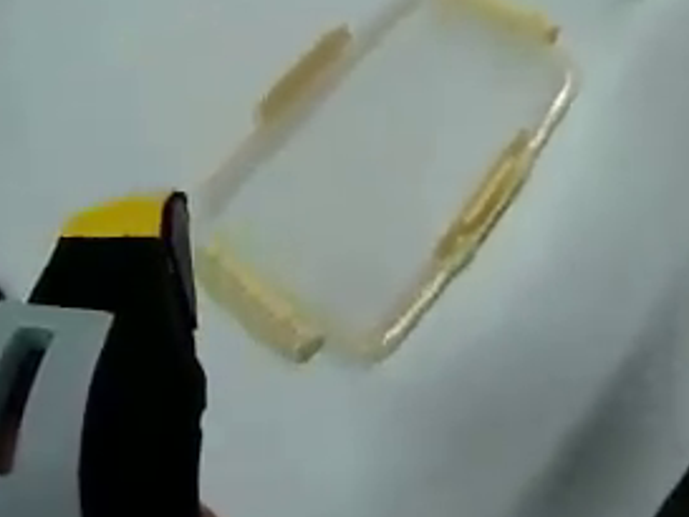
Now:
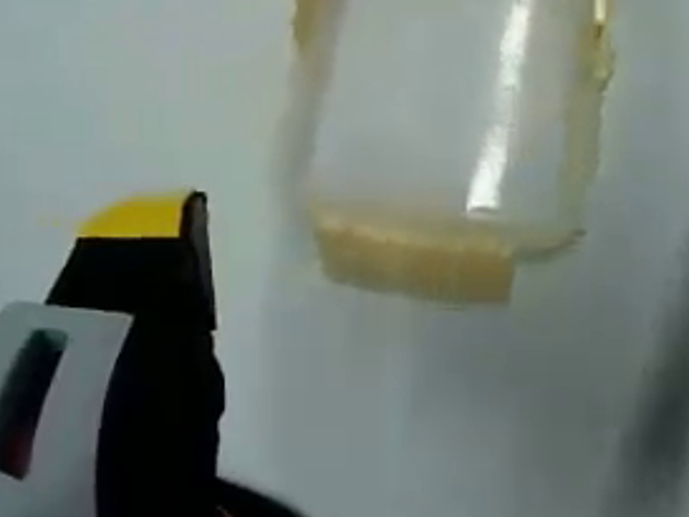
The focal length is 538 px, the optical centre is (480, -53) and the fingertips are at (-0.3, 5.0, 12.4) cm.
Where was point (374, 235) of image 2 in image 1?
[247, 284]
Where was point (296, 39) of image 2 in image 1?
[262, 116]
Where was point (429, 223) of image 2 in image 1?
[281, 294]
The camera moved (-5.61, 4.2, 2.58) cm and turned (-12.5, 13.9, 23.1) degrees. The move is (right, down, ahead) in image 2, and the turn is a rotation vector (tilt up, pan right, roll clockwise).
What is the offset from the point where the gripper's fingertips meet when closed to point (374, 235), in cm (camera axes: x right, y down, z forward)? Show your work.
Match in image 1: (247, 284)
Lens distortion: too large to triangulate
Depth ≈ 16.0 cm
Right of the camera ≈ -3.6 cm
Down from the camera ≈ 9.7 cm
From the fingertips = (right, down, depth) − fingertips = (-3.6, 9.7, 16.0) − (-0.3, 5.0, 12.4) = (-3.3, 4.7, 3.6) cm
Between the fingers? no
